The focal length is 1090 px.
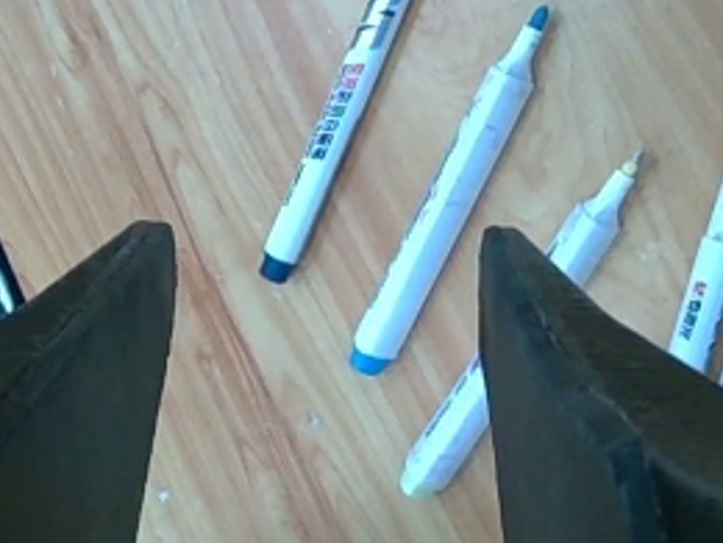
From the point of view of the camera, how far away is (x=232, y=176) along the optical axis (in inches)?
12.78

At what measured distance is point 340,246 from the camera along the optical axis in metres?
0.31

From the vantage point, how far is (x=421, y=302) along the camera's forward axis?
302 millimetres

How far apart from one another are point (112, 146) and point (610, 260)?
0.16 m

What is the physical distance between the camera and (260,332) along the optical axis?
32.8 centimetres

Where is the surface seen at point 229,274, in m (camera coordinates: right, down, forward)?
(-0.040, 0.000, 0.330)

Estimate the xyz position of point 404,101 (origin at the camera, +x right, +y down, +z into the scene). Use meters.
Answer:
(0.012, -0.048, 0.300)

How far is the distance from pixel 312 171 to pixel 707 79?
0.11m

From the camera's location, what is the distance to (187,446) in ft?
1.13

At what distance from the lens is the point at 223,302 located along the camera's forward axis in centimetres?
33.2

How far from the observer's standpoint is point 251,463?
33.6cm

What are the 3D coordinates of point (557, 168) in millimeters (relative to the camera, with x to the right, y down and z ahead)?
(52, -28, 286)

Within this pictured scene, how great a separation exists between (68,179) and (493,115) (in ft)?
0.48

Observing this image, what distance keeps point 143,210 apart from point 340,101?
8.0 cm

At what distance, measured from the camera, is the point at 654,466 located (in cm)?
7.2

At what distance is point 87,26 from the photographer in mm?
338

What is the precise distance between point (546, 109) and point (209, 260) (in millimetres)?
113
